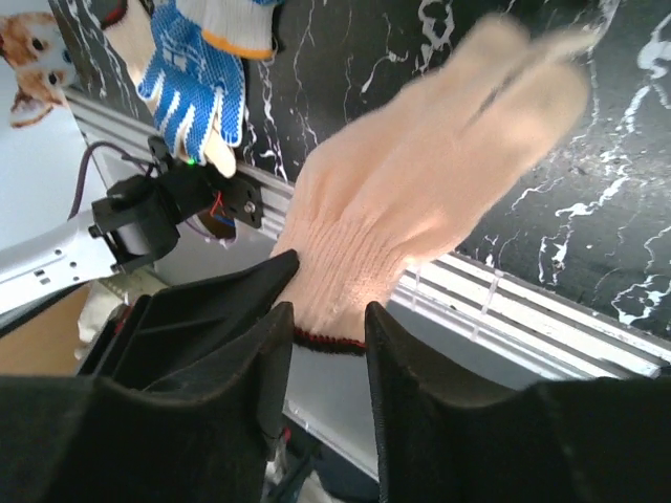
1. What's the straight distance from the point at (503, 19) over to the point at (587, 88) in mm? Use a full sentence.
The point at (587, 88) lies at a distance from the point at (503, 19) of about 64mm.
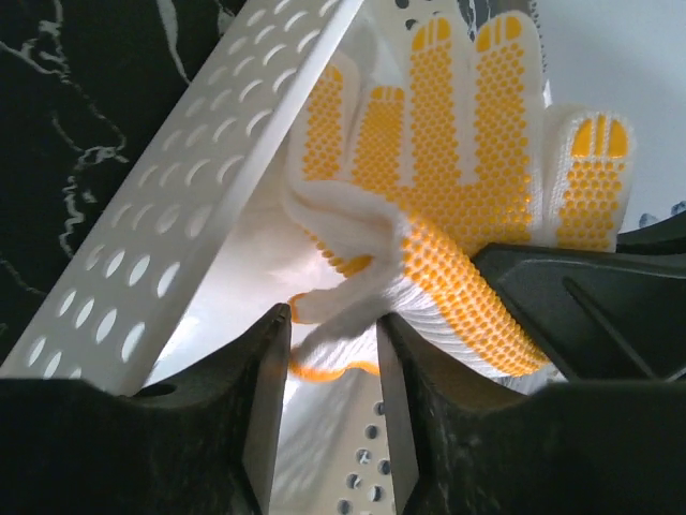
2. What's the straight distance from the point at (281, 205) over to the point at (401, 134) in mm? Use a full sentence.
The point at (401, 134) lies at a distance from the point at (281, 205) of about 62mm.
